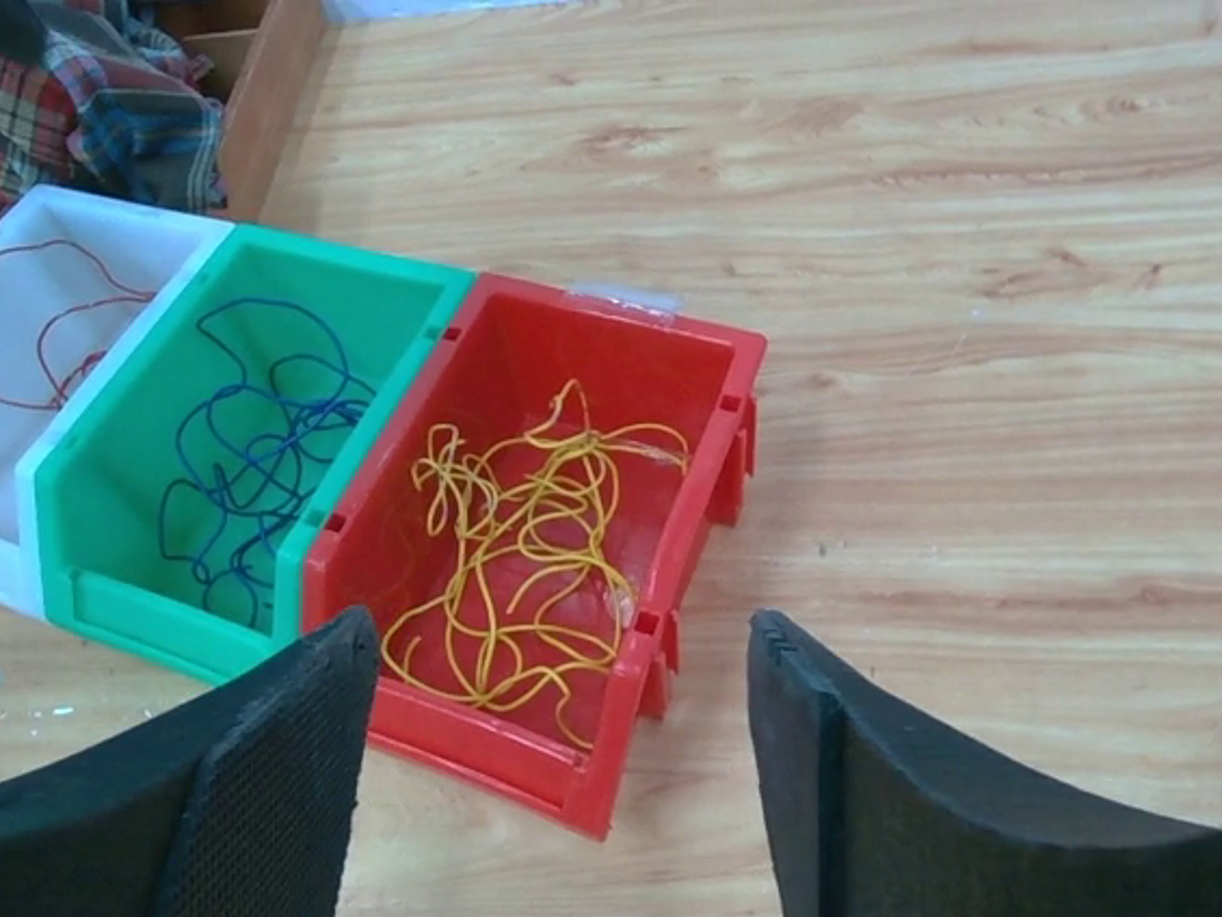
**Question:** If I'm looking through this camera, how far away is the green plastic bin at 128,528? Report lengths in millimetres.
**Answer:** 377 millimetres.

